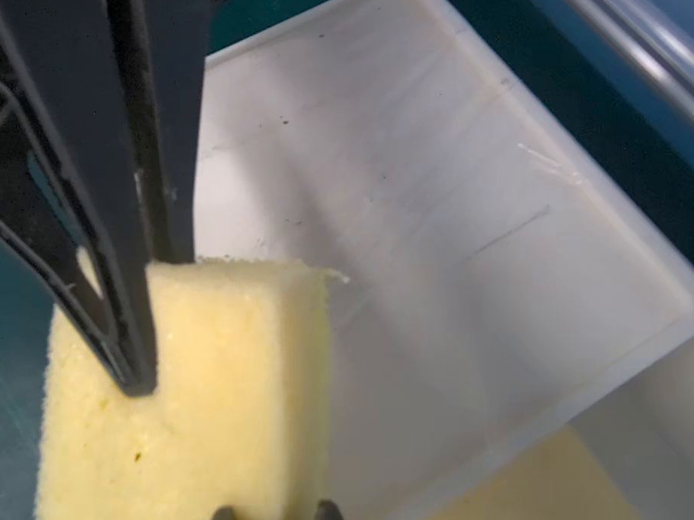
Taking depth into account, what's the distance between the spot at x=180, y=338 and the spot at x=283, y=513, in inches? 1.6 inches
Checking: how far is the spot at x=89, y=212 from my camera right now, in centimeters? 10.1 centimeters
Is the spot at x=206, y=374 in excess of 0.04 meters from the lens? Yes
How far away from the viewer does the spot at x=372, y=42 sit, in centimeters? 25.7 centimeters
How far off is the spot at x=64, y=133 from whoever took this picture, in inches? 3.7 inches
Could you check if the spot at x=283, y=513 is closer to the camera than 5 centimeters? No
